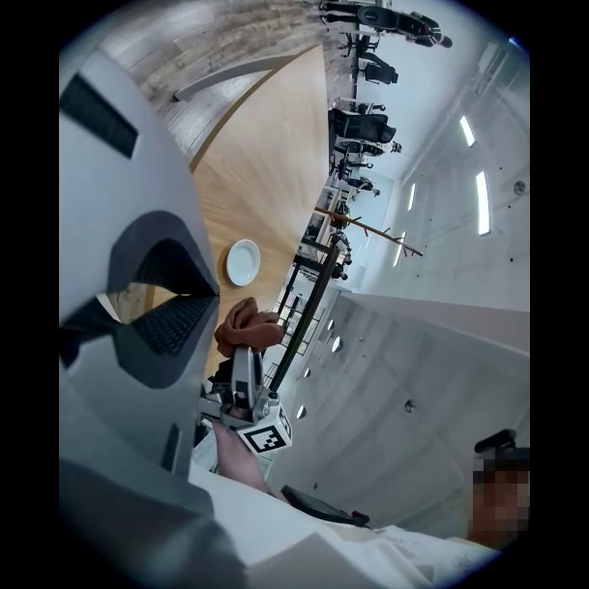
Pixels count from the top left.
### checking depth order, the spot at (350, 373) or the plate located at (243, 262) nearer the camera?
the plate located at (243, 262)

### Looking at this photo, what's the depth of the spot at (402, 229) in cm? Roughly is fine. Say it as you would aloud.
four hundred twenty-nine centimetres

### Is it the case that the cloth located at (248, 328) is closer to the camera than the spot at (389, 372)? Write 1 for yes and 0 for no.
1

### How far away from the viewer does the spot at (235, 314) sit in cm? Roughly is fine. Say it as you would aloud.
nineteen centimetres

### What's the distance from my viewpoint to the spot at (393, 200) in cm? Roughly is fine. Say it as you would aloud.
four hundred seventy centimetres

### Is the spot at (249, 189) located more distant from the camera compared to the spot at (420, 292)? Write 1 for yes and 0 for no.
0

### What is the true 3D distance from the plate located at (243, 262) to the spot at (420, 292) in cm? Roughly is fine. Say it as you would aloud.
four hundred seventy centimetres

